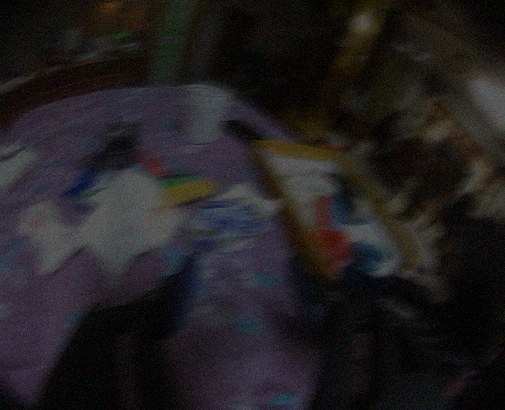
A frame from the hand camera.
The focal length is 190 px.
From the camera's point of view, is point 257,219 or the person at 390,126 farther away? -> The person at 390,126 is the farther one.
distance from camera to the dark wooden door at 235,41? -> 347.6 centimetres from the camera.
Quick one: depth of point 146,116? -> Point 146,116 sits about 39.1 centimetres away.
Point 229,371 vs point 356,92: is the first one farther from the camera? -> No.
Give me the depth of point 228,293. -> Around 18.7 centimetres.
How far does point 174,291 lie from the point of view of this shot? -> 7.9 centimetres from the camera.
